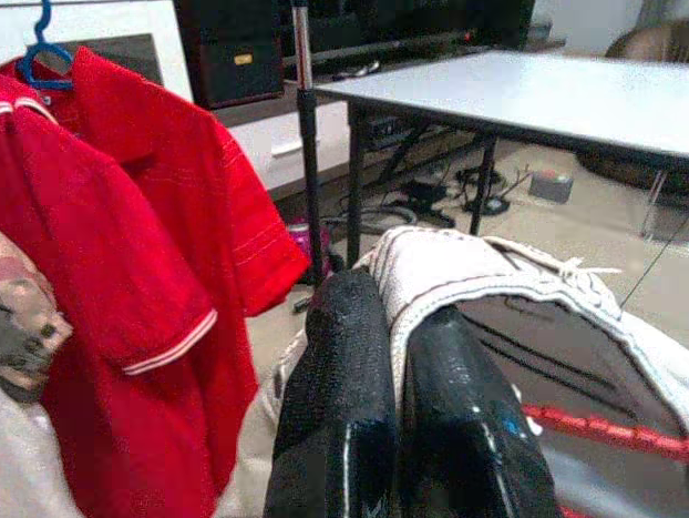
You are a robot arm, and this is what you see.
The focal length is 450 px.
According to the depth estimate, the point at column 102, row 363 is 434 mm from the camera.
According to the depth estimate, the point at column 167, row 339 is 408 mm from the camera.
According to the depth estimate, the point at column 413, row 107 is 752 mm from the camera.
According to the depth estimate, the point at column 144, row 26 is 898 mm from the camera.
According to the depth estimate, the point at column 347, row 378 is 60 mm from the camera.
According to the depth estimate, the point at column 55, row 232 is 376 mm from the camera.
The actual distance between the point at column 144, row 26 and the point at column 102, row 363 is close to 754 mm.
